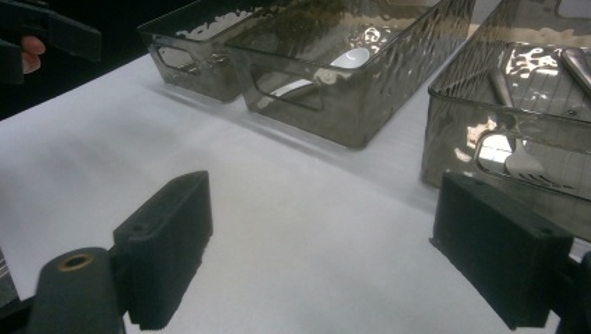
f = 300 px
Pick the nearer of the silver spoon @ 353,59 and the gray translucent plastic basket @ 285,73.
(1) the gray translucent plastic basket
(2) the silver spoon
1
